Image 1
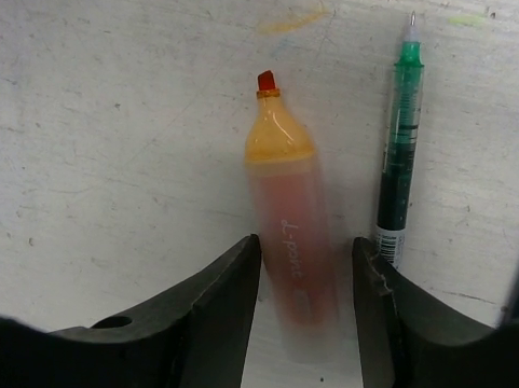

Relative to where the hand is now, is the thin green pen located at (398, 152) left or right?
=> right
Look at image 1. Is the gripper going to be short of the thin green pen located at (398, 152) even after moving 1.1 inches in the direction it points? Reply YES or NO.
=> NO
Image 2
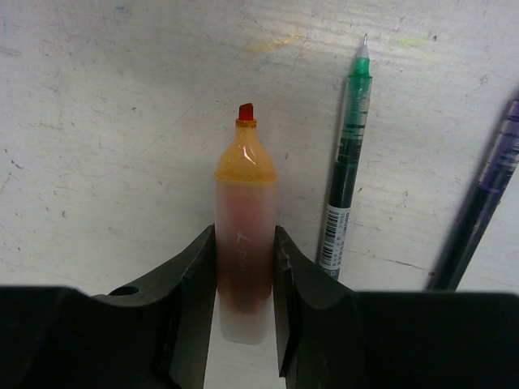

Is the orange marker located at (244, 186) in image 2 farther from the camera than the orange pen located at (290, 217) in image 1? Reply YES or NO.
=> NO
